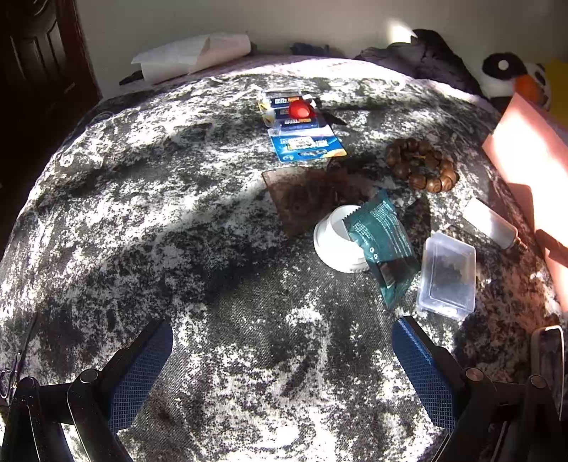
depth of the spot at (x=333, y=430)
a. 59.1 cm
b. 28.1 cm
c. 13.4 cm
c
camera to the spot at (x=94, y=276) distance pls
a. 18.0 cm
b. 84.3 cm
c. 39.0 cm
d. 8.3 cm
a
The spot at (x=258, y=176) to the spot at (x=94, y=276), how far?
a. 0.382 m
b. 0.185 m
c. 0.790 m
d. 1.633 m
b
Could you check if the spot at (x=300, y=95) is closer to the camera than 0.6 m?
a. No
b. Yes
b
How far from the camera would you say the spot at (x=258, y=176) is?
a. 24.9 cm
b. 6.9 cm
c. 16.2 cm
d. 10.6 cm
a
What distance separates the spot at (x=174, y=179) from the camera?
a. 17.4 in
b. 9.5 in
b
